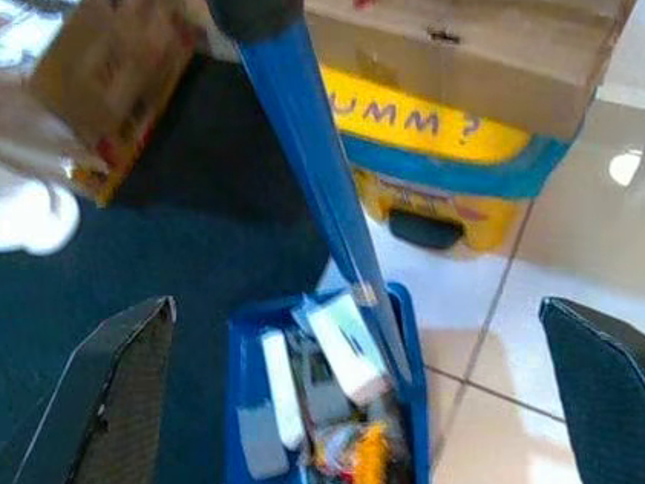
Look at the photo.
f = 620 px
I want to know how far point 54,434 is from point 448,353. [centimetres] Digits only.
77

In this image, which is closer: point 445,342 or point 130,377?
point 130,377

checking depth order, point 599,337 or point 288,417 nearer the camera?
point 599,337

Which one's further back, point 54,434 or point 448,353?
point 448,353

